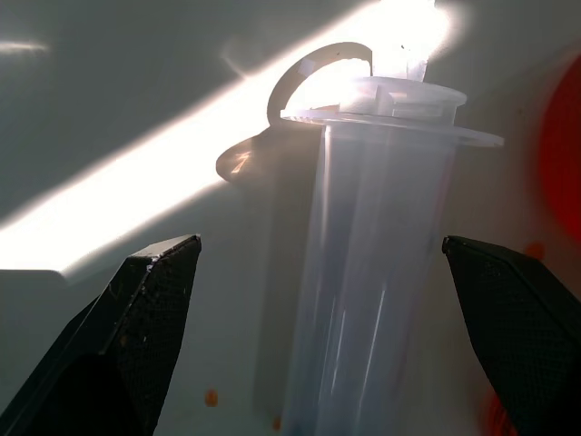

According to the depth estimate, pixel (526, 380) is 0.07 meters from the camera.
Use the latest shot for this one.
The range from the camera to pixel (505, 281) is 0.08 meters.
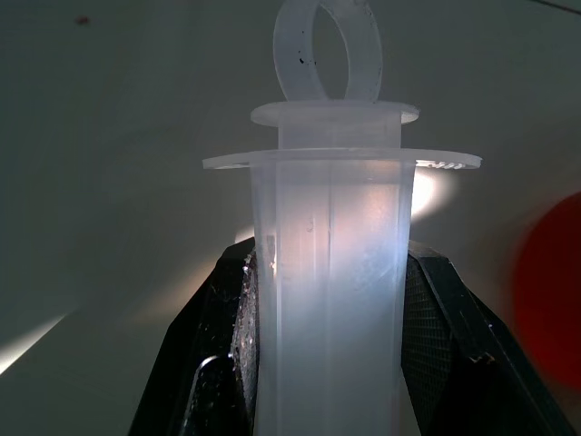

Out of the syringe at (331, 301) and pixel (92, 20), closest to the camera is the syringe at (331, 301).
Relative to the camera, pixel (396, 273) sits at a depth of 0.08 meters.
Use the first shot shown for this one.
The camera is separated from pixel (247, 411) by 0.13 meters.
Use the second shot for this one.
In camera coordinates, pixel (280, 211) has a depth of 0.08 meters.
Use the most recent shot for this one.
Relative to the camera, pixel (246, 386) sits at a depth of 0.07 meters.
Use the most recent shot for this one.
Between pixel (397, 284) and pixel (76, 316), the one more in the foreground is pixel (397, 284).
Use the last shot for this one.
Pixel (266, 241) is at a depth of 0.08 meters.
